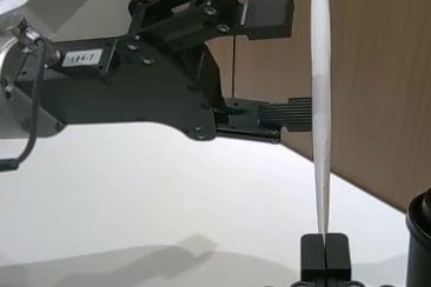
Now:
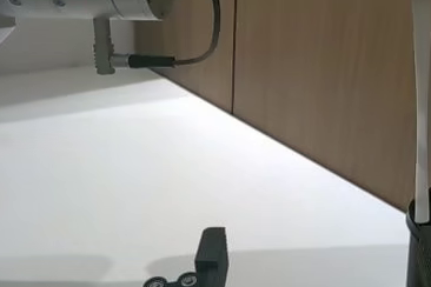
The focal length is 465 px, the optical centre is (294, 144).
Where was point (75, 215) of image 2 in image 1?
[76, 216]
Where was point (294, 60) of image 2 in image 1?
[295, 61]
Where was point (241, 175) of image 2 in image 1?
[242, 176]
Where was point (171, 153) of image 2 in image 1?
[171, 154]
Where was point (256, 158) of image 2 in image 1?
[256, 159]
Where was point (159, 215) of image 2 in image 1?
[160, 216]
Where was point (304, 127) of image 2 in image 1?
hidden
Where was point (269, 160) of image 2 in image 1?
[269, 161]
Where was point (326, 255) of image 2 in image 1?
hidden
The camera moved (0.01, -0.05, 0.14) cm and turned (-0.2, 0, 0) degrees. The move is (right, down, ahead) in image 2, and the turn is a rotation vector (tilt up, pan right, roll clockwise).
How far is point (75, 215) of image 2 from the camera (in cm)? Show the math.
Match in image 1: (76, 216)
Lens distortion: small
With the camera's turn undone = (76, 216) rotated by (0.2, 0, 0) degrees = (76, 214)
Parallax in x = 76 - 75 = 1 px, too small to triangulate
Depth by eye ≈ 46.9 cm
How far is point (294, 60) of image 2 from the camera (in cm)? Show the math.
Match in image 1: (295, 61)
Lens distortion: small
With the camera's turn undone = (295, 61) rotated by (0.2, 0, 0) degrees = (295, 59)
Parallax in x = 295 - 294 = 1 px, too small to triangulate
Depth by eye ≈ 60.7 cm
